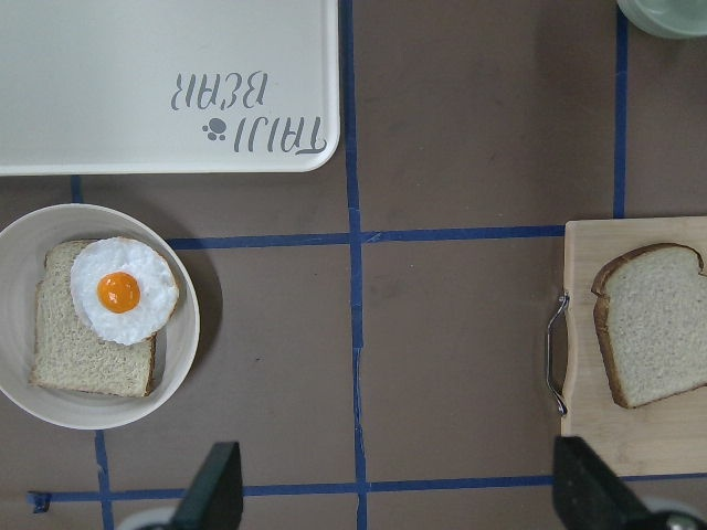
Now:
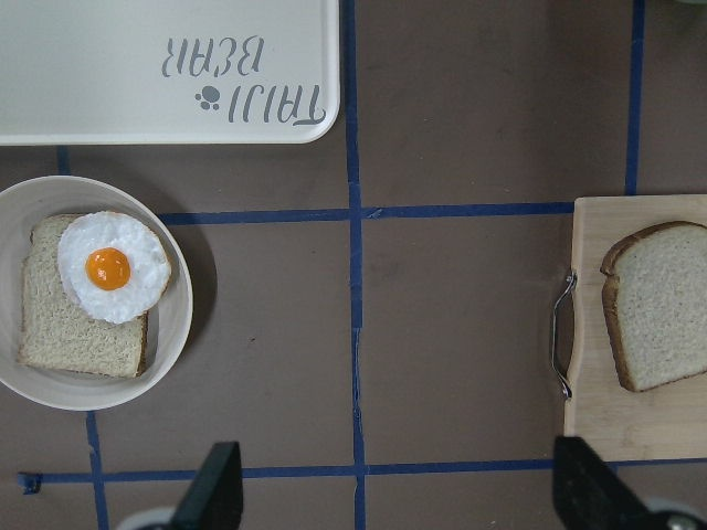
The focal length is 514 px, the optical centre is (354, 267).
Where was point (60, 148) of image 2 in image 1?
[73, 178]
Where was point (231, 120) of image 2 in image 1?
[236, 150]
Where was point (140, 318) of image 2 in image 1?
[149, 339]
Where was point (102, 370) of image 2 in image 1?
[111, 390]
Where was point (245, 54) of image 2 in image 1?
[250, 88]
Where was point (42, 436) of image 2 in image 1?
[52, 456]
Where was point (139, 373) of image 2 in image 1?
[147, 393]
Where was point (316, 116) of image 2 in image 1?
[317, 146]
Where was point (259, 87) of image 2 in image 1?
[263, 119]
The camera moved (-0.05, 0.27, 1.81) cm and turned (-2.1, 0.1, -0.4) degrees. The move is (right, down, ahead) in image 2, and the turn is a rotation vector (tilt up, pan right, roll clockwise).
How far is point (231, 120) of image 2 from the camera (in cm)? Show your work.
Same point in image 1: (236, 150)
Lens distortion: small
Without the rotation = (236, 150) rotated by (2.1, -0.1, 0.4) degrees = (235, 129)
Shift in y = 129 − 120 = 9 px, too small to triangulate
Depth by eye ≈ 42.6 cm
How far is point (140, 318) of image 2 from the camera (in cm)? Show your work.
Same point in image 1: (149, 339)
Lens distortion: small
Without the rotation = (149, 339) rotated by (2.1, -0.1, 0.4) degrees = (148, 318)
Shift in x = 148 − 140 = 8 px, too small to triangulate
Depth by eye ≈ 43.4 cm
